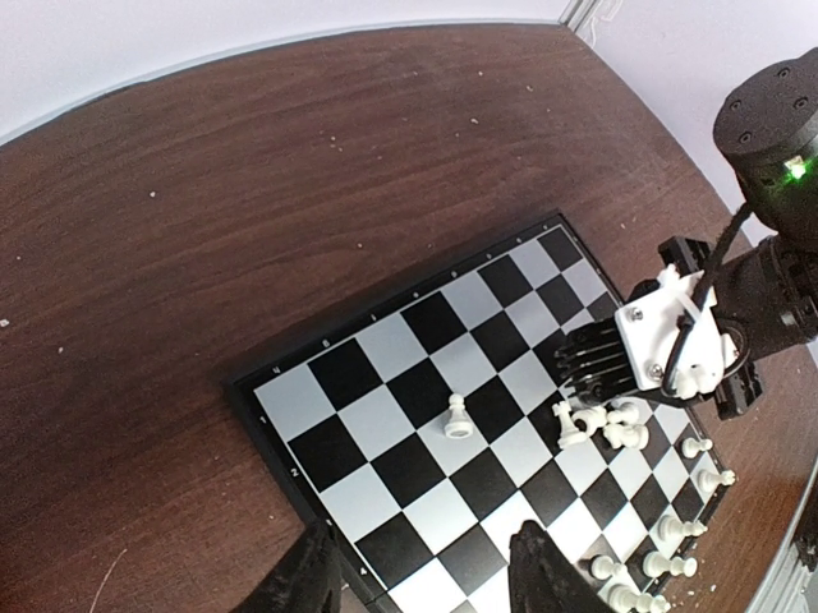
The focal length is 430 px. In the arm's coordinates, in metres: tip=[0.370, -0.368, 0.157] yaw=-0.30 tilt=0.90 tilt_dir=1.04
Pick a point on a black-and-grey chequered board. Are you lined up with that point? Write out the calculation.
Black-and-grey chequered board: pixel (345, 414)
Spot straight below the gripper: (354, 522)
Offset right in the picture: about -0.007 m
Offset up in the picture: about 0.057 m
Picture right, in the arm's axes = (cos(yaw), sin(yaw)) = (cos(-0.30), sin(-0.30)) = (0.955, -0.296)
Picture up, in the arm's axes = (-sin(yaw), cos(yaw)) = (0.296, 0.955)
Move = offset right * picture right + offset up * picture up = -0.007 * (0.955, -0.296) + 0.057 * (0.296, 0.955) = (0.010, 0.057) m
New position = tip + move = (0.370, -0.368) + (0.010, 0.057) = (0.380, -0.311) m
Length of the move = sqrt(0.010^2 + 0.057^2) = 0.058 m
Lined up (within 0.02 m)? 0.058 >= 0.02, so no
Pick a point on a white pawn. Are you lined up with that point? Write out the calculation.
White pawn: pixel (657, 565)
Spot straight below the gripper: (354, 522)
Offset right in the picture: about 0.201 m
Offset up in the picture: about -0.044 m
Picture right, in the arm's axes = (cos(yaw), sin(yaw)) = (cos(-0.30), sin(-0.30)) = (0.955, -0.296)
Picture up, in the arm's axes = (-sin(yaw), cos(yaw)) = (0.296, 0.955)
Move = offset right * picture right + offset up * picture up = 0.201 * (0.955, -0.296) + (-0.044) * (0.296, 0.955) = (0.179, -0.102) m
New position = tip + move = (0.370, -0.368) + (0.179, -0.102) = (0.549, -0.470) m
Length of the move = sqrt(0.179^2 + (-0.102)^2) = 0.206 m
Lined up (within 0.02 m)? 0.206 >= 0.02, so no
